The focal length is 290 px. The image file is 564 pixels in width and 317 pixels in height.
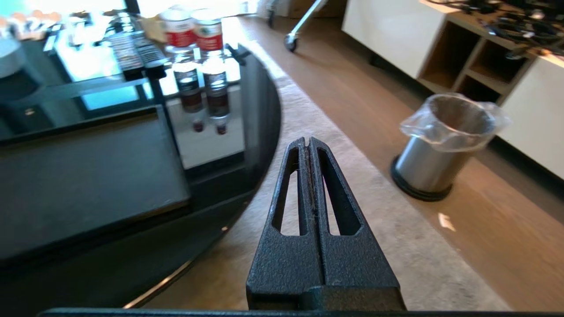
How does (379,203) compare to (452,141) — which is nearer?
(452,141)

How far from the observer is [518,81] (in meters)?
0.974

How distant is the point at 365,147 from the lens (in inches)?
45.94

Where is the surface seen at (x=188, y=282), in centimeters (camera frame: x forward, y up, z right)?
(77.1, -31.4, -24.7)

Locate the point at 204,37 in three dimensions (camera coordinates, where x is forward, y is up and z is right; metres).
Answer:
(0.572, 0.253, -0.152)

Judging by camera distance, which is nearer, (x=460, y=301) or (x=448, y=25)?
(x=460, y=301)

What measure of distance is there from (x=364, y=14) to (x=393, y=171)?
944 millimetres

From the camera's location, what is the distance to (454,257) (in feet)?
2.815

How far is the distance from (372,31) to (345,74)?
25.8 cm

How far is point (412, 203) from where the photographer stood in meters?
0.989

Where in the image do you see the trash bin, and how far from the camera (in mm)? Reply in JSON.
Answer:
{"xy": [440, 150], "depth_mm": 772}

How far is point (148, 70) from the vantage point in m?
0.631

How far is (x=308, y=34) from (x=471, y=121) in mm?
1250

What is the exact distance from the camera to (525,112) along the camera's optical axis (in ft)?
3.225

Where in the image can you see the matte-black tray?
(88, 176)

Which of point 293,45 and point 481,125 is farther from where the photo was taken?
point 293,45

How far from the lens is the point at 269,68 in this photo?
1.534m

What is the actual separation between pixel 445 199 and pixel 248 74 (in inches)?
31.69

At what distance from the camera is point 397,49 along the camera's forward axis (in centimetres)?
140.1
